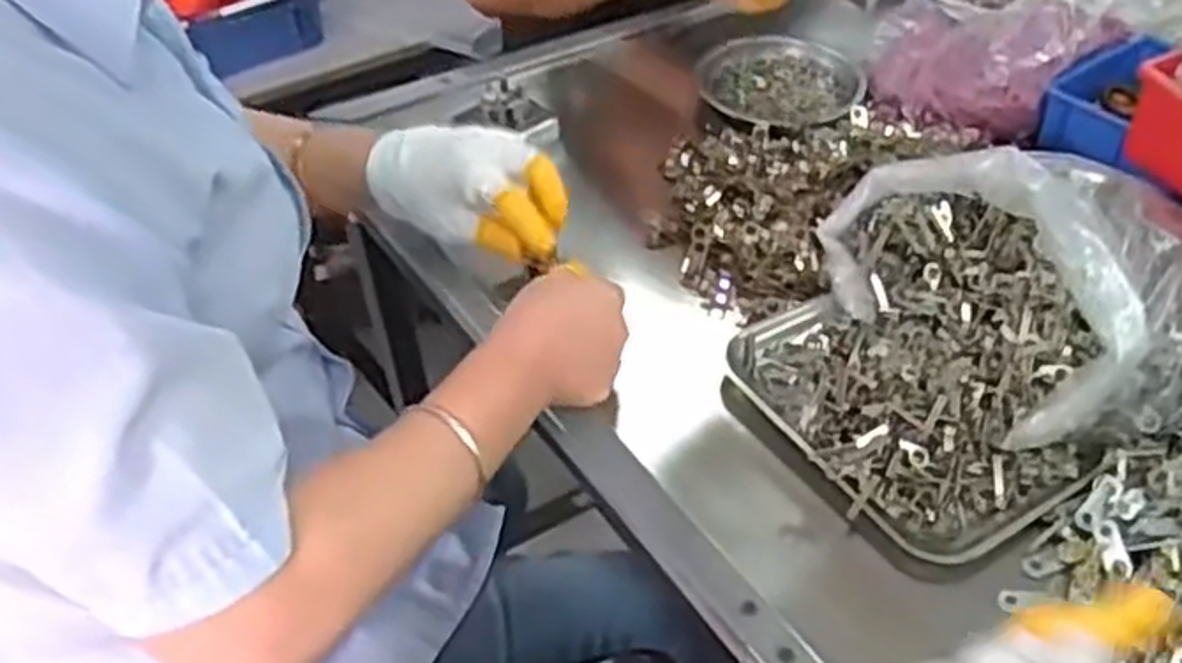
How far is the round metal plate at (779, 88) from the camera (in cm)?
86.5
